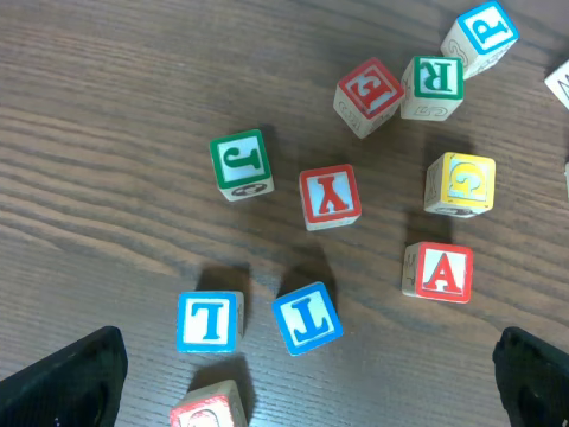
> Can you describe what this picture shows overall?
Small letter blocks with red, blue, green and yellow faces are scattered about, seen from above. Two dark gripper fingers reach in at the lower left and lower right. Some of the blocks are cut off by the edges of the picture.
> Determine whether the spot at (85, 192) or the yellow block located at (460, 184) is closer to the camera. Format: JSON
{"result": "yellow block located at (460, 184)"}
> Measure the straight-line distance from the spot at (438, 358) to the yellow block located at (460, 184). I need it in meters. Format: JSON
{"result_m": 0.104}
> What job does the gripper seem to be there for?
It seems to be there to pick up or arrange the letter blocks.
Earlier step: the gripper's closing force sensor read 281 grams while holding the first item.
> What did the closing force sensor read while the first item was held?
281 grams
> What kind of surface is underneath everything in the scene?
It is a brown surface with a wood grain.
